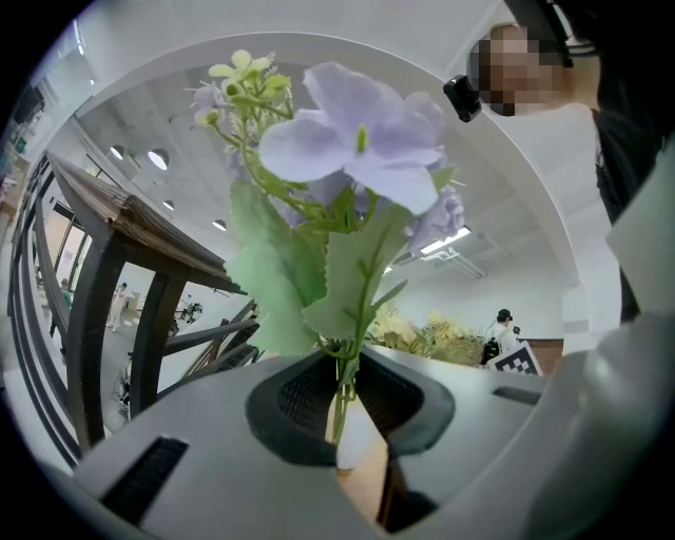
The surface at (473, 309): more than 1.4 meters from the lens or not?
Yep
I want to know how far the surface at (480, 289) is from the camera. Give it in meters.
It's about 2.802 meters away.
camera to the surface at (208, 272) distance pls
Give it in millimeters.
About 298 millimeters.
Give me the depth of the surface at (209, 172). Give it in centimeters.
The depth is 292.6 centimeters.
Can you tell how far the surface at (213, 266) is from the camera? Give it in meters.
Roughly 0.314 meters.
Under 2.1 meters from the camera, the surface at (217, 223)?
Nope
